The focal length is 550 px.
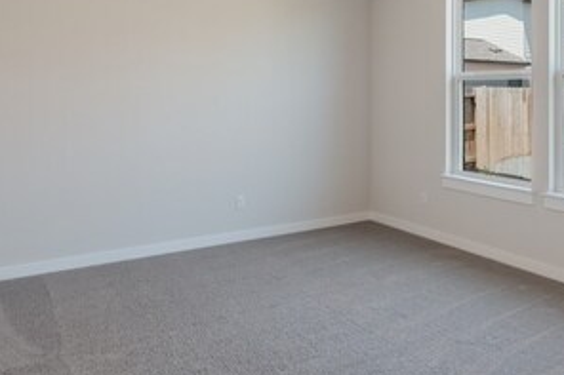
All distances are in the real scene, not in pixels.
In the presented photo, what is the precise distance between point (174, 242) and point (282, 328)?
183 cm

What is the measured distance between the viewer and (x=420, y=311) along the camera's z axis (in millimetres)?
3509

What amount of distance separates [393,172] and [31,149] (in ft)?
10.6

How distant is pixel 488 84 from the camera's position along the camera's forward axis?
177 inches

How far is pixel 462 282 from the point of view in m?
3.92

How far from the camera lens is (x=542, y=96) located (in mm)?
3865

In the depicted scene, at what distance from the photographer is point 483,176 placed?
4.62 metres

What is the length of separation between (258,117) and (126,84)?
4.01 ft

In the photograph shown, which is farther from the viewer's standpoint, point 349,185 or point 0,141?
point 349,185

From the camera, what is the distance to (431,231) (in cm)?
506

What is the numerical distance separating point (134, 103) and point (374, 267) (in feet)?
7.68

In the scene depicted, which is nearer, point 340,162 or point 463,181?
point 463,181

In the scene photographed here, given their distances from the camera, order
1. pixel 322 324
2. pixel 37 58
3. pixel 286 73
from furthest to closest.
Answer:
1. pixel 286 73
2. pixel 37 58
3. pixel 322 324

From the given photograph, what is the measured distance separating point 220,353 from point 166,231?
196cm

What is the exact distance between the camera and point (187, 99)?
189 inches

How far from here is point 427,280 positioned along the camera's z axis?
158 inches

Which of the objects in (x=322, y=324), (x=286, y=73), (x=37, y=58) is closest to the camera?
(x=322, y=324)

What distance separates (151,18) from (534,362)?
372 cm

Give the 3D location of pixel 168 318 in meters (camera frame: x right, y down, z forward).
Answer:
(-0.66, 0.76, 3.56)

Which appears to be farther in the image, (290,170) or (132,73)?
(290,170)

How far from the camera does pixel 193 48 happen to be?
4.75 meters

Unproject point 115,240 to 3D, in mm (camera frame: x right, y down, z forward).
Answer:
(-1316, 393, 4688)

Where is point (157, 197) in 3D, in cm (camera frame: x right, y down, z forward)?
(-103, 5, 480)
